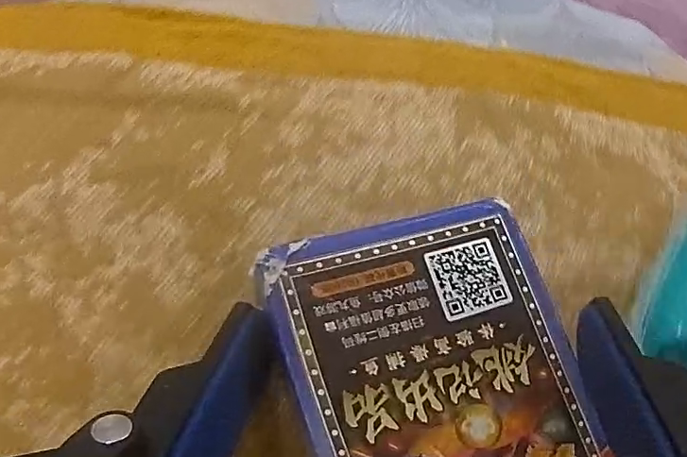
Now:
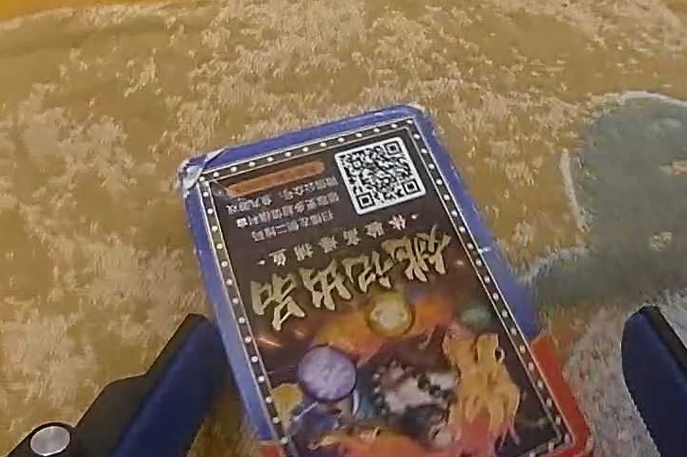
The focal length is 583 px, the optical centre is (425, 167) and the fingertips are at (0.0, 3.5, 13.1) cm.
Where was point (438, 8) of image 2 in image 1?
[529, 134]
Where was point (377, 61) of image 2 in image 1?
[465, 190]
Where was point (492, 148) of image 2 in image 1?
[569, 301]
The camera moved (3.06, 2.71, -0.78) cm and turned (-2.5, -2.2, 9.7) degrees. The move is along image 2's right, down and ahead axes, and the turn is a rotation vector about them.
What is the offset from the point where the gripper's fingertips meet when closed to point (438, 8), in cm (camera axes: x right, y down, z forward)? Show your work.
Match in image 1: (529, 134)
Lens distortion: small
Corrected for the turn = (529, 134) rotated by (2.5, 2.2, -9.7) degrees = (543, 89)
Shift in x = 543 − 438 = 105 px
Pixels from centre = 543 − 425 = 118 px
Depth = (focal length × move right − pixels from centre × move ahead) ÷ shift = (583 × 3.06 − 118 × (-0.78)) ÷ 105 = (1783.98 − (-92.04)) ÷ 105 = 1876.02 ÷ 105 = 17.9 cm
Right of the camera = (x − centre x) × depth ÷ focal length = (438 − 425) × 17.9 ÷ 583 = 0.4 cm
Down from the camera = (y − centre y) × depth ÷ focal length = (8 − 167) × 17.9 ÷ 583 = -4.9 cm
Offset = (right, down, depth) − fingertips = (0.4, -4.9, 17.9) − (0.0, 3.5, 13.1) = (0.4, -8.4, 4.8) cm
Would closing now pinch that exact spot? no
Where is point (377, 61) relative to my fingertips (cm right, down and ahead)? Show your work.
Match in image 1: (465, 190)
Lens distortion: small
Corrected for the turn = (465, 190) rotated by (2.5, 2.2, -9.7) degrees = (489, 156)
Shift in x = 489 − 377 = 112 px
Pixels from centre = 489 − 425 = 64 px
Depth = (focal length × move right − pixels from centre × move ahead) ÷ shift = (583 × 3.06 − 64 × (-0.78)) ÷ 112 = (1783.98 − (-49.92)) ÷ 112 = 1833.9 ÷ 112 = 16.4 cm
Right of the camera = (x − centre x) × depth ÷ focal length = (377 − 425) × 16.4 ÷ 583 = -1.4 cm
Down from the camera = (y − centre y) × depth ÷ focal length = (61 − 167) × 16.4 ÷ 583 = -3.0 cm
Offset = (right, down, depth) − fingertips = (-1.4, -3.0, 16.4) − (0.0, 3.5, 13.1) = (-1.4, -6.5, 3.3) cm
Would closing now pinch that exact spot? no
